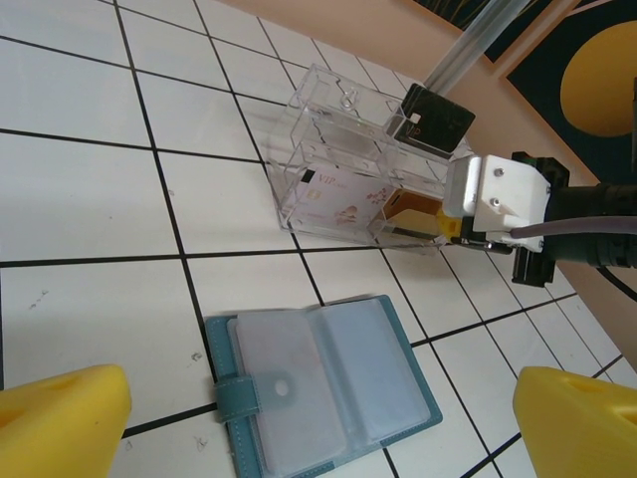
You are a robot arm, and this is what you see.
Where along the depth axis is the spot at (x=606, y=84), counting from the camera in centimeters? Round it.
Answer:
63cm
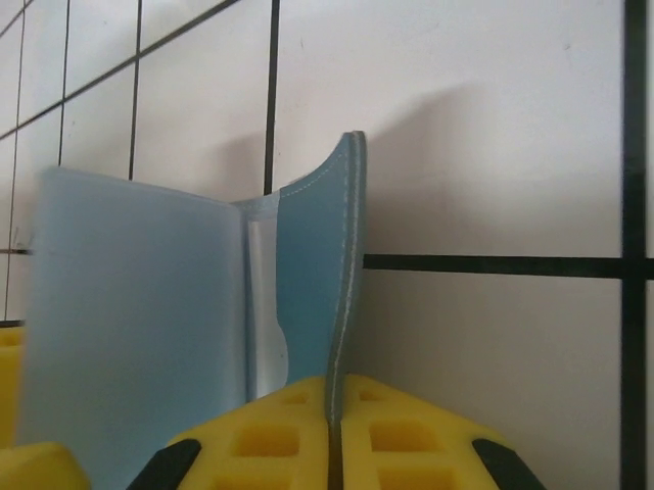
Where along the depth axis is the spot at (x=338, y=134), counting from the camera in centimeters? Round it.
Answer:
12cm
